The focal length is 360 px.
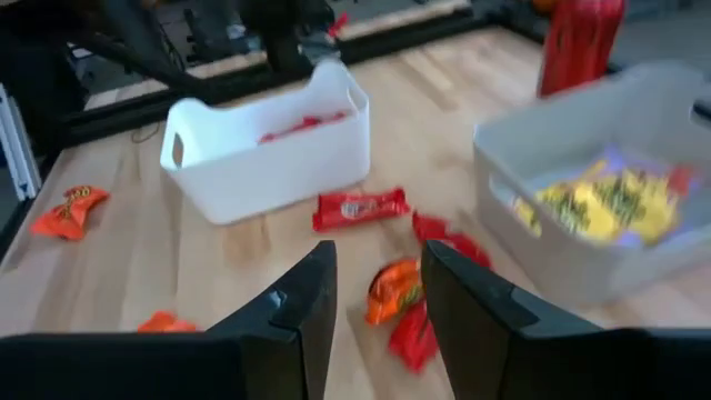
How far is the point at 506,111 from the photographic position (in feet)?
1.41

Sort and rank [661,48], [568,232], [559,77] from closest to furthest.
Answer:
[568,232]
[559,77]
[661,48]

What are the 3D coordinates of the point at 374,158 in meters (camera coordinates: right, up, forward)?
(0.023, 0.044, 0.404)

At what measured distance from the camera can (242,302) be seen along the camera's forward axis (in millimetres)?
293

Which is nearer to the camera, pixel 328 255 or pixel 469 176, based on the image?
pixel 328 255

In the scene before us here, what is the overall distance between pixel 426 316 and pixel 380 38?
1.653 feet

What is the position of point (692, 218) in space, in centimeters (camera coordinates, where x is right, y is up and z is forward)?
(26.5, -1.6, 28.1)

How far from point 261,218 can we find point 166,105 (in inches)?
12.59

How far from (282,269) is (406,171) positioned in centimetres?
16.1

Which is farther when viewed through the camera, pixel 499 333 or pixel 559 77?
pixel 559 77

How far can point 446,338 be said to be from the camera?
3.45 inches

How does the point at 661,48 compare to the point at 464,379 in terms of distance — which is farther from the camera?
the point at 661,48

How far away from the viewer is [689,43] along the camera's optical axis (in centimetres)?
209.4

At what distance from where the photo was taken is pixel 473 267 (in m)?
0.09

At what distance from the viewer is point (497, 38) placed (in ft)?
1.92

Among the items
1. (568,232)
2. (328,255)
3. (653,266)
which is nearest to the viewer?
(328,255)

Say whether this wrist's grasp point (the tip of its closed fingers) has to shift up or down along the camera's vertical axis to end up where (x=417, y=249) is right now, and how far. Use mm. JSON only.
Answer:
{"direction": "down", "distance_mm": 25}

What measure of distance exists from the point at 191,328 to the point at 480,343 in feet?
0.86

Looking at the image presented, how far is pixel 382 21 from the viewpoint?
670mm

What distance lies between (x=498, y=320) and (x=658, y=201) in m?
0.28

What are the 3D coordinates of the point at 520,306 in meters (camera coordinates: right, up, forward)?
(0.031, -0.020, 0.067)

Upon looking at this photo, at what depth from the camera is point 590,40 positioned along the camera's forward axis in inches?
14.24

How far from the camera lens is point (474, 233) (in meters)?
0.31

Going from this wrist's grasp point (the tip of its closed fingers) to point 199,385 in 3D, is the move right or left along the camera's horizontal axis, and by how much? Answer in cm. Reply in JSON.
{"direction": "left", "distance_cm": 2.6}

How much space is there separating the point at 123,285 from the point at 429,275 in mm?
326

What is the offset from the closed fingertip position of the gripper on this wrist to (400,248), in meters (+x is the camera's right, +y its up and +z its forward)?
(0.029, -0.025, 0.199)

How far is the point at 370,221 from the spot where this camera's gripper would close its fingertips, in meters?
0.23
